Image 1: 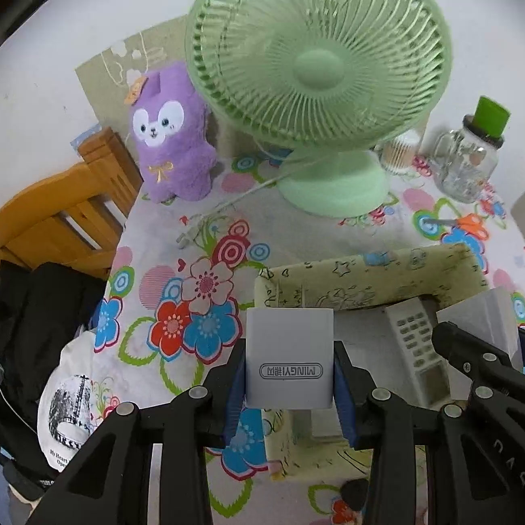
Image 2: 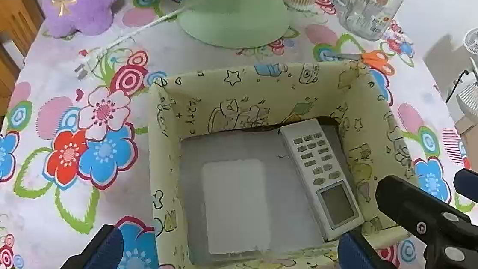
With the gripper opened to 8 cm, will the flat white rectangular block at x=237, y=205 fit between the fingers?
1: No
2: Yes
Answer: 2
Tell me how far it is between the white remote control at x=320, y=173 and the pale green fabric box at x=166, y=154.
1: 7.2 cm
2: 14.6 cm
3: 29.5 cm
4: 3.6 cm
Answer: 2
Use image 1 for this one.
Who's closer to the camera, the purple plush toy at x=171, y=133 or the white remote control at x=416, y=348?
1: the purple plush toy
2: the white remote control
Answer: 2
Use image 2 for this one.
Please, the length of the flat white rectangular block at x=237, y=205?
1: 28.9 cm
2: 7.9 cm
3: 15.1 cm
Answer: 2
